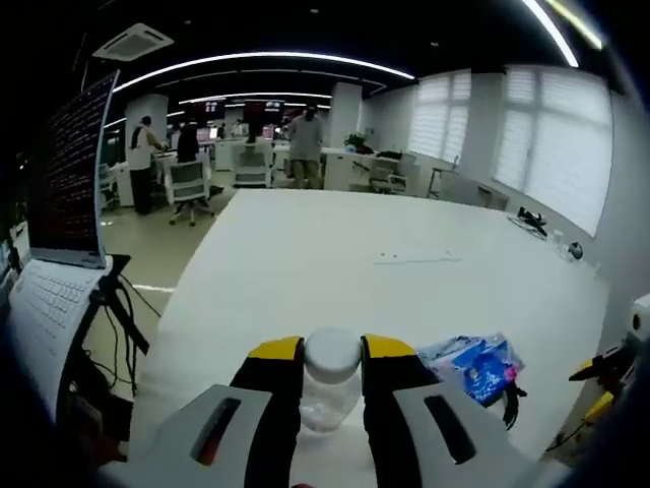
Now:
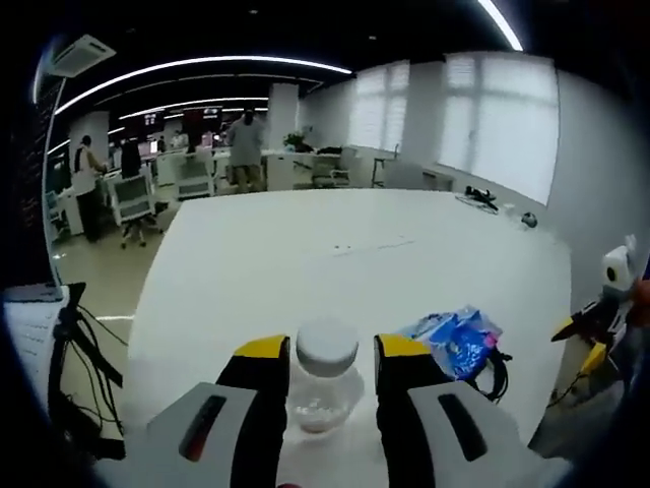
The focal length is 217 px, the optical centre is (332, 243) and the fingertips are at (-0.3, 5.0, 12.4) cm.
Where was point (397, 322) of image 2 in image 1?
[426, 339]
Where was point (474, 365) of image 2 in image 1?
[488, 395]
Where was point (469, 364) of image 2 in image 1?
[484, 393]
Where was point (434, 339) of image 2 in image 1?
[456, 361]
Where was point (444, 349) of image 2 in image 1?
[462, 373]
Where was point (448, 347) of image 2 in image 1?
[467, 372]
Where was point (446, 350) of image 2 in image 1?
[464, 374]
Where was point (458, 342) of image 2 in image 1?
[479, 369]
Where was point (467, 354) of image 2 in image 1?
[484, 383]
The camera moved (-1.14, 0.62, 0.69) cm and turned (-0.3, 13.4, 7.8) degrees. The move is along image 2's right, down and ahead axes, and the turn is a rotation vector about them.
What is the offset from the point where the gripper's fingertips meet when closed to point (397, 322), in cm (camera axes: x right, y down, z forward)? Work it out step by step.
Match in image 1: (426, 339)
Lens distortion: too large to triangulate
Estimated depth: about 34.7 cm
Right of the camera: about 11.4 cm
Down from the camera: about 13.8 cm
From the fingertips = (right, down, depth) - fingertips = (11.4, 13.8, 34.7) - (-0.3, 5.0, 12.4) = (11.7, 8.8, 22.3) cm
Would closing now pinch that exact spot? no
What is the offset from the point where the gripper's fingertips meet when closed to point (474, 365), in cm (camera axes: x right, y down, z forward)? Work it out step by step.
Match in image 1: (488, 395)
Lens distortion: too large to triangulate
Estimated depth: about 21.5 cm
Right of the camera: about 19.7 cm
Down from the camera: about 16.8 cm
From the fingertips = (right, down, depth) - fingertips = (19.7, 16.8, 21.5) - (-0.3, 5.0, 12.4) = (20.0, 11.8, 9.1) cm
Would closing now pinch that exact spot? no
